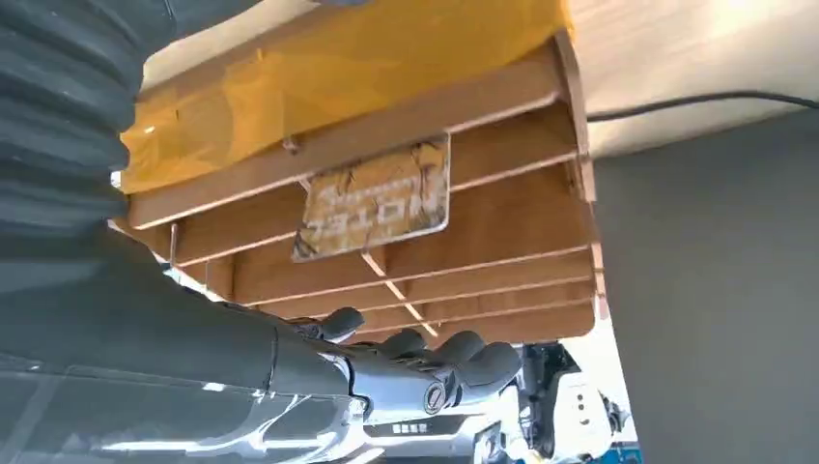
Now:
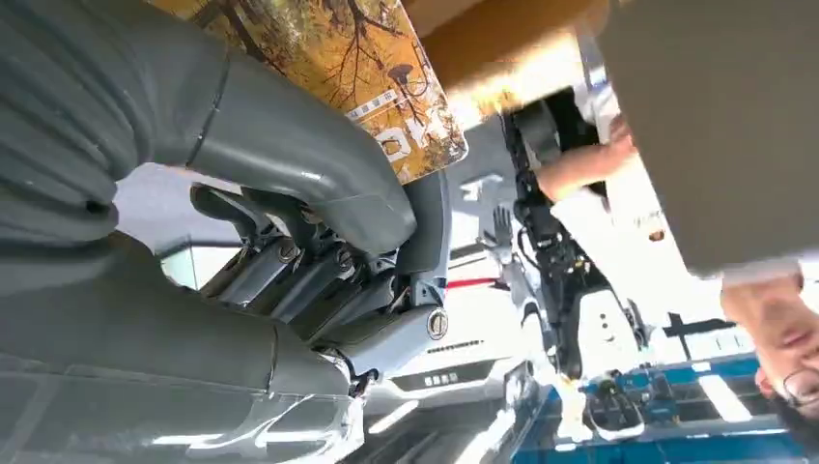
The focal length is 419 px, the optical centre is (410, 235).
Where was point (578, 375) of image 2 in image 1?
[550, 454]
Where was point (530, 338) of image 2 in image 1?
[507, 407]
